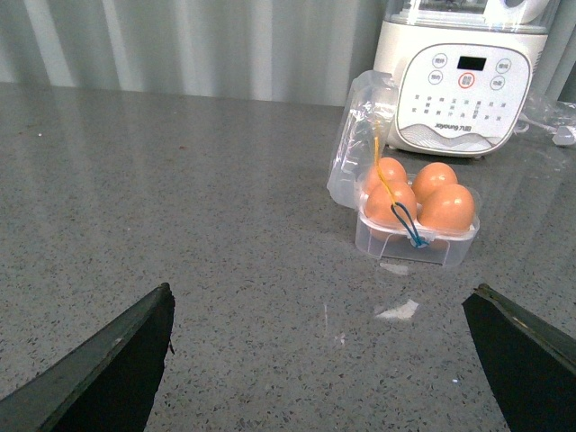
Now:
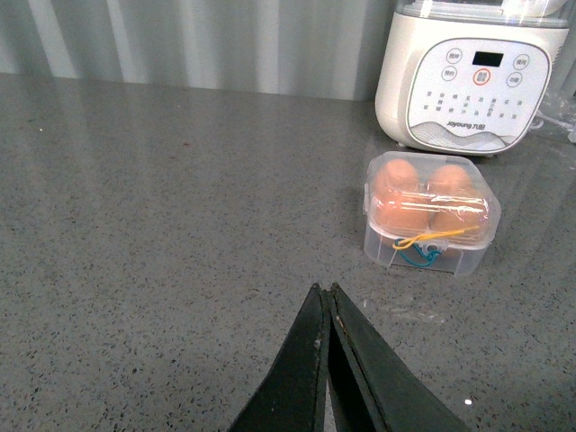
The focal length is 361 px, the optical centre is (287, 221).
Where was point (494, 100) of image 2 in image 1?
[479, 102]
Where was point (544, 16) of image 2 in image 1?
[525, 23]
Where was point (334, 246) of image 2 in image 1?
[326, 240]
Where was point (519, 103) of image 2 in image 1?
[503, 105]
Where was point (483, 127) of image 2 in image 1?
[470, 128]
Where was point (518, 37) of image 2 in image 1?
[500, 42]
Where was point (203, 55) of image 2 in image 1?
[199, 63]
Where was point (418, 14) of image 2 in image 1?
[405, 22]
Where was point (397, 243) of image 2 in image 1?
[386, 235]
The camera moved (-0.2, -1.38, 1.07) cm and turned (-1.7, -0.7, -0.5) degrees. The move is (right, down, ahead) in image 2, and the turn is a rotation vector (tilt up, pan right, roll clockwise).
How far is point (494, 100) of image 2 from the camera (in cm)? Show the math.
Same point in image 1: (479, 102)
Lens distortion: small
Without the rotation = (479, 102) rotated by (1.7, 0.7, 0.5) degrees = (488, 91)
Disparity in y = 91 − 100 = -9 px, too small to triangulate
Depth ≈ 43.6 cm
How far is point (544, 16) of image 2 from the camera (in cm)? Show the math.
Same point in image 1: (525, 23)
Lens distortion: small
Without the rotation = (525, 23) rotated by (1.7, 0.7, 0.5) degrees = (537, 9)
Disparity in x = 537 − 544 = -7 px, too small to triangulate
Depth ≈ 41.9 cm
